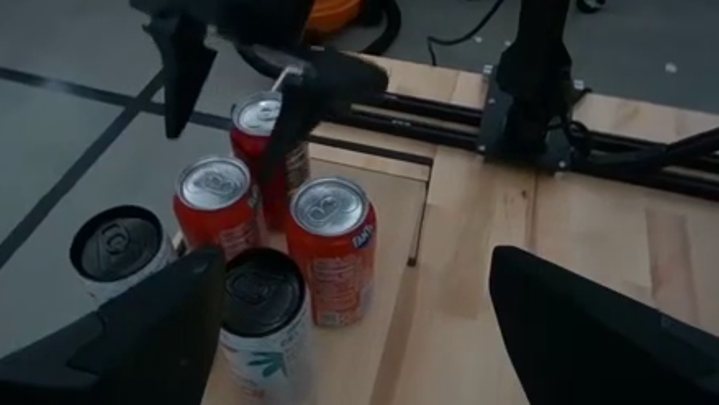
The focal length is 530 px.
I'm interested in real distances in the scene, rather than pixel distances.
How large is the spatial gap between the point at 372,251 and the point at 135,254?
162 millimetres

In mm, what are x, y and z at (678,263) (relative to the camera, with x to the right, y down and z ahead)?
(378, 71, 665)

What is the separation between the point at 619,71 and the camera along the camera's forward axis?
228.7cm

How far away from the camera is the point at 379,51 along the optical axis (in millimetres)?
2364

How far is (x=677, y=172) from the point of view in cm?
75.0

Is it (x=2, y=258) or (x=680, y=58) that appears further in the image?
(x=680, y=58)

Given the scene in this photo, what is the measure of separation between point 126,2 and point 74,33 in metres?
0.34

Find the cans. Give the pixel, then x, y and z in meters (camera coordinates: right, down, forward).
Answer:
(359, 274), at (-0.001, 0.051, 0.383)

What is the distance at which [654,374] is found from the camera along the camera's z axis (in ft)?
0.22

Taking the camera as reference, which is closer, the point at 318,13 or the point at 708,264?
the point at 708,264

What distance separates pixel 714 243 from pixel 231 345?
25.43 inches

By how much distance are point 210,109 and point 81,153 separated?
1.740 ft

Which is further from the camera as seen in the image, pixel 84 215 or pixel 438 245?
pixel 84 215

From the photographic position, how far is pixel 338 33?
2.45 meters

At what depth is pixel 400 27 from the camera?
8.331 feet

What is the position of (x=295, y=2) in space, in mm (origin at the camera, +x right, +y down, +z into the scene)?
(-39, -120, 310)

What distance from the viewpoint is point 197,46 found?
35.7 cm

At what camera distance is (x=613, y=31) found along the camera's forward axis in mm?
2485
